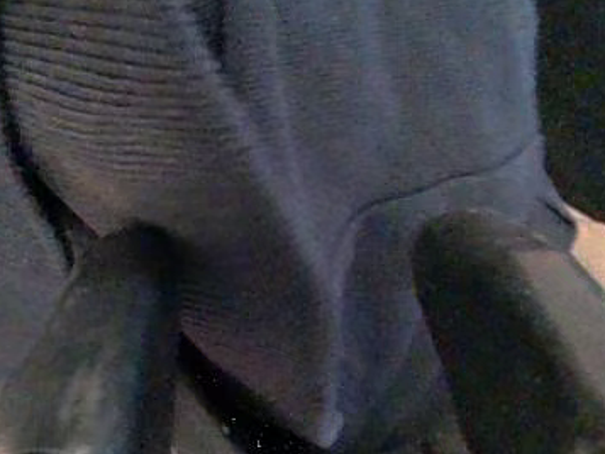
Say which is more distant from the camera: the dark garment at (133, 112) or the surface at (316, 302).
The surface at (316, 302).
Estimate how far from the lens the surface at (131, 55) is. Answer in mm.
75 millimeters.
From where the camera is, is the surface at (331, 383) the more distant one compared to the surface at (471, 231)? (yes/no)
Yes.
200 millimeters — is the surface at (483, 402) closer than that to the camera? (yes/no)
Yes.
